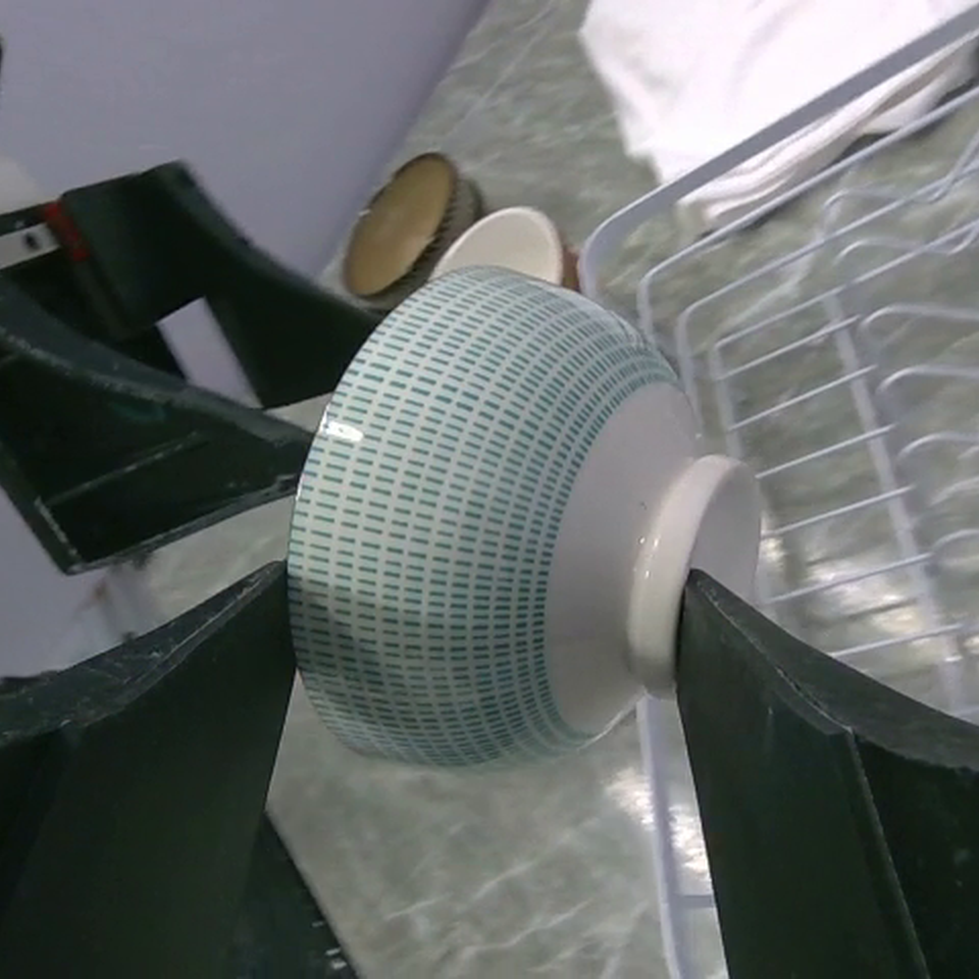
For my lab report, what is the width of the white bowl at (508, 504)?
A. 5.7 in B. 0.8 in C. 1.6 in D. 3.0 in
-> D. 3.0 in
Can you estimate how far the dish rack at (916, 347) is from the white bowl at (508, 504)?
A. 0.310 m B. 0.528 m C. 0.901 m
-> A. 0.310 m
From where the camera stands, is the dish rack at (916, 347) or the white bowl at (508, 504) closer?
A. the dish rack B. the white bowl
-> B. the white bowl
